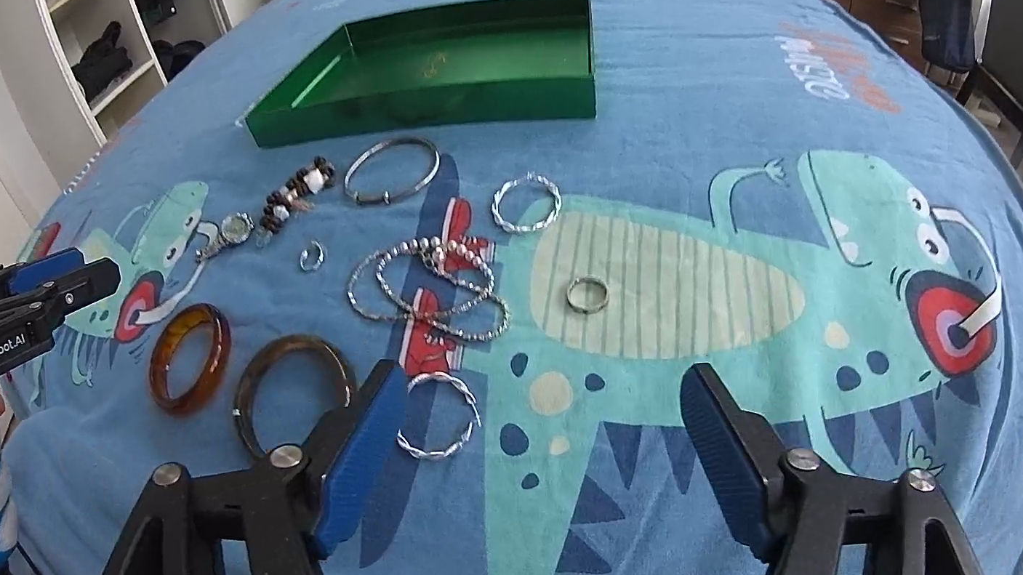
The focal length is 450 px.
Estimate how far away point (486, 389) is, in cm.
18.8
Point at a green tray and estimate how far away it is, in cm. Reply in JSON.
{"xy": [503, 58], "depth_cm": 38.8}
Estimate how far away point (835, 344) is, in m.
0.178
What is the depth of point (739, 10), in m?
0.476
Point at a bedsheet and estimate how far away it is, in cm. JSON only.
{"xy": [789, 215], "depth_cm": 22.9}
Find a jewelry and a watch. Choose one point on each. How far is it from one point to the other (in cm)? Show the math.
Jewelry: at (531, 176), depth ~ 27.0 cm
Watch: at (236, 225), depth ~ 27.5 cm
Difference across the image ~ 22.1 cm
Depth difference = 27.5 - 27.0 = 0.5 cm
Total distance = sqrt(difference across the image**2 + depth difference**2) = sqrt(22.1**2 + 0.5**2) = 22.1 cm
